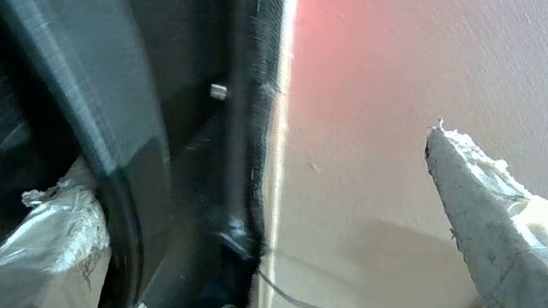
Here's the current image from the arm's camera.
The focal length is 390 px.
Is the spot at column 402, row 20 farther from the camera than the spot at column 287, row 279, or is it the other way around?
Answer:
The spot at column 287, row 279, I'd say.
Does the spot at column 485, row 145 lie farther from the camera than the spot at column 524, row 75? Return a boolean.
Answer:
True
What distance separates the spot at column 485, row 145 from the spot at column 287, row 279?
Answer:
Roughly 39.0 cm.
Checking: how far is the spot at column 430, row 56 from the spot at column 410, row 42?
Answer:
Around 1.8 cm, point to point.
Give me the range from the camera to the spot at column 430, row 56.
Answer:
The camera is 29.3 cm from the spot at column 430, row 56.
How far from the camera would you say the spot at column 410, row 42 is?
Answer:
29.4 cm.
